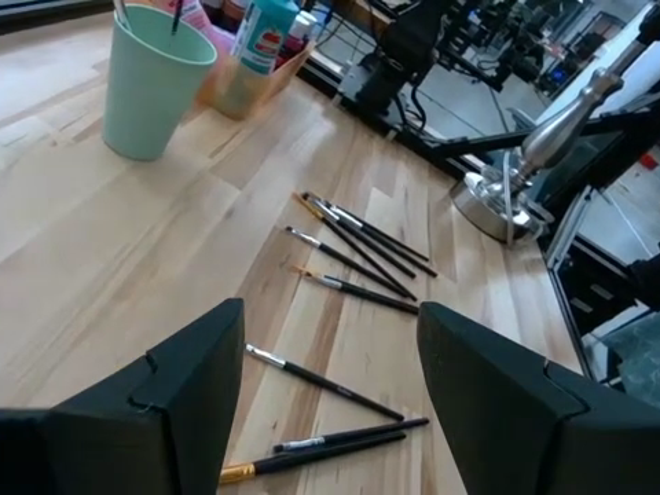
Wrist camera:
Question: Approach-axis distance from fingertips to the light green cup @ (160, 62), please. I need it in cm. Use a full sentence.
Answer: Measured along the approach axis, the fingertips are short of the light green cup @ (160, 62) by 25.6 cm.

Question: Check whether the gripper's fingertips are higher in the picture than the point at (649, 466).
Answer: Yes.

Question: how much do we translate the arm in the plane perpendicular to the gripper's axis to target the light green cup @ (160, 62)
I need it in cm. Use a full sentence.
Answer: Lining up the fingers on the light green cup @ (160, 62) means moving them 10.9 cm to the left and 7.5 cm up.

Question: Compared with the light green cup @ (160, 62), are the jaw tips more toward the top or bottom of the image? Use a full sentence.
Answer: The jaw tips are closer to the bottom edge than the light green cup @ (160, 62).

